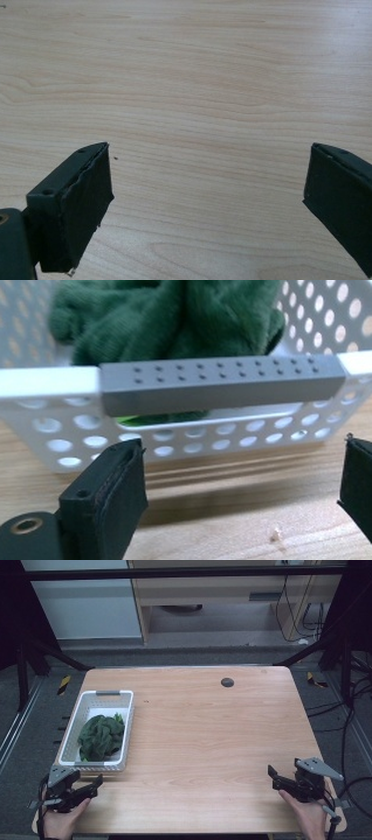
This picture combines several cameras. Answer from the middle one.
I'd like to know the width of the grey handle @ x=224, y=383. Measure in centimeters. 1.6 centimeters
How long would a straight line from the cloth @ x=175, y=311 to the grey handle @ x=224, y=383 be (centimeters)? 6.4 centimeters
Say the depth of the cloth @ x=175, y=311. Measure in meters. 0.139 meters
